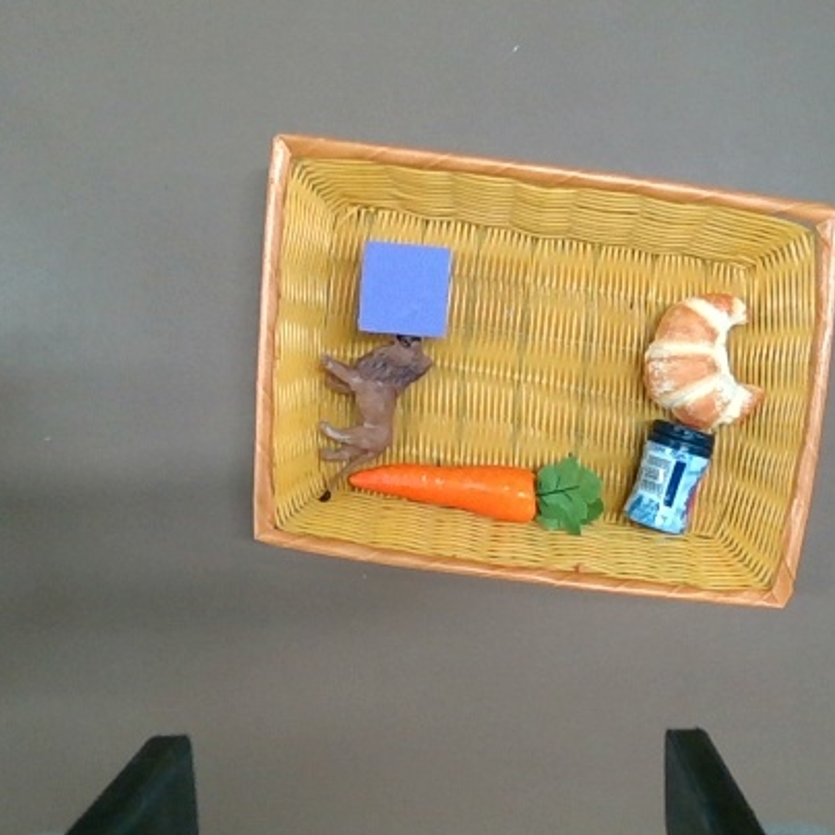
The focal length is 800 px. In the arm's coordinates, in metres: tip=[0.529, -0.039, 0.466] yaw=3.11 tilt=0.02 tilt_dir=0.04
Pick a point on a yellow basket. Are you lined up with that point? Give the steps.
Yellow basket: at (271, 348)
Where the gripper would land: (479, 462)
Offset right in the image ≈ -0.139 m
Offset up in the image ≈ 0.087 m
Image right, in the arm's axes = (cos(yaw), sin(yaw)) = (cos(3.11), sin(3.11)) = (-1.000, 0.032)
Image up, in the arm's axes = (-sin(yaw), cos(yaw)) = (-0.032, -1.000)
Move = offset right × image right + offset up × image up = -0.139 × (-1.000, 0.032) + 0.087 × (-0.032, -1.000) = (0.136, -0.091) m
Goal = tip + move = (0.529, -0.039) + (0.136, -0.091) = (0.665, -0.130) m
Length of the move = √(0.136² + (-0.091)²) = 0.164 m
Lined up (within 0.02 m)? 0.164 ≥ 0.02, so no
